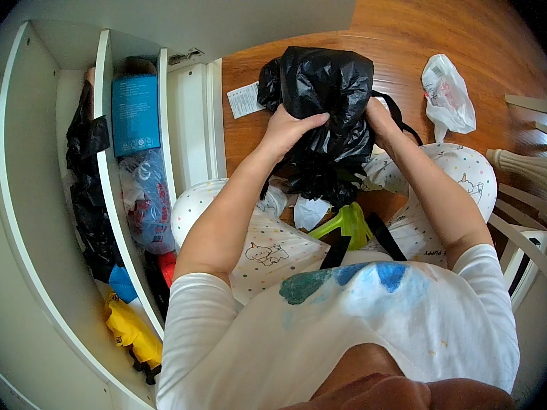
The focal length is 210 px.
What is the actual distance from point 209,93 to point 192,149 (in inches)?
7.85

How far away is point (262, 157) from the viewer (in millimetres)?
293

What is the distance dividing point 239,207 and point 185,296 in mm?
141

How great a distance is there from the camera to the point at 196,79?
0.57m

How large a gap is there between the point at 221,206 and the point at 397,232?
33.0 centimetres

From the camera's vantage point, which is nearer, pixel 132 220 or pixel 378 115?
pixel 378 115

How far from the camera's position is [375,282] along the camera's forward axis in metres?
0.22

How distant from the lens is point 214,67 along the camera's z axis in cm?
58.6

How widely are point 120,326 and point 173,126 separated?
64.7 cm

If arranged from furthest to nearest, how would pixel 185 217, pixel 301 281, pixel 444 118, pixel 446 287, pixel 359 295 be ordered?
pixel 444 118 → pixel 185 217 → pixel 301 281 → pixel 359 295 → pixel 446 287

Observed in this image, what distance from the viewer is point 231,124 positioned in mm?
715

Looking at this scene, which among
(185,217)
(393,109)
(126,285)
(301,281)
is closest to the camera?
(301,281)

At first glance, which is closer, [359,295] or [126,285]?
[359,295]

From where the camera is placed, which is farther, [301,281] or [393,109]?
[393,109]

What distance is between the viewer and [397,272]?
20.8cm

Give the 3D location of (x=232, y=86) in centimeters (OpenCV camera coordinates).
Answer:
(-14.2, -42.7, 65.8)

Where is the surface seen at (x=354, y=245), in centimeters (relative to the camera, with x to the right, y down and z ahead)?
(21.1, 10.4, 51.3)

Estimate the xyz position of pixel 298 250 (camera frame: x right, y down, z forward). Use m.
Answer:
(0.049, 0.089, 0.401)

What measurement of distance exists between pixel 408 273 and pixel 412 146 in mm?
183

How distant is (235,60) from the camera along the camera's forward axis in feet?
2.02

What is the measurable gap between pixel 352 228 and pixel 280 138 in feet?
1.27

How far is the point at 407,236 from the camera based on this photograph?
0.34 meters

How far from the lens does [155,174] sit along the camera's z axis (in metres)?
0.48
